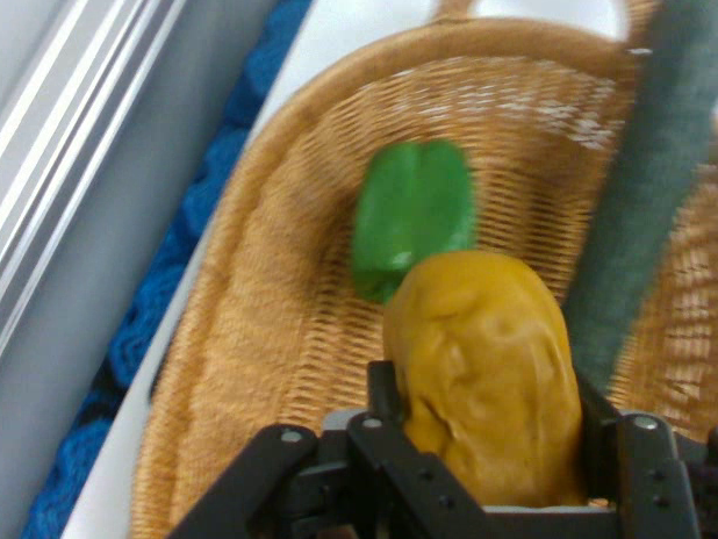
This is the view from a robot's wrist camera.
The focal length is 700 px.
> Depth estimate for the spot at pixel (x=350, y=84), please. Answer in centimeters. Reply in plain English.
Measured from the camera, the spot at pixel (x=350, y=84) is 38 cm away.
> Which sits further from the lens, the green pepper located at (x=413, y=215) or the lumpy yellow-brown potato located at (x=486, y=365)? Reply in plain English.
Comparing the green pepper located at (x=413, y=215) and the lumpy yellow-brown potato located at (x=486, y=365), the more distant object is the green pepper.
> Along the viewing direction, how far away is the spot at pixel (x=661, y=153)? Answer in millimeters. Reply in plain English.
Along the camera's viewing axis, the spot at pixel (x=661, y=153) is 313 mm out.
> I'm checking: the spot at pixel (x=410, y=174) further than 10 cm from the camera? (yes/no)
Yes
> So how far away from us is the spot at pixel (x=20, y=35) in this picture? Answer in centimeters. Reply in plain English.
The spot at pixel (x=20, y=35) has a depth from the camera of 51 cm.
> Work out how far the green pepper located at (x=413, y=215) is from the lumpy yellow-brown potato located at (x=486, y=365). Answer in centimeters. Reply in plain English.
In the real scene, the green pepper located at (x=413, y=215) and the lumpy yellow-brown potato located at (x=486, y=365) are separated by 20 cm, point to point.
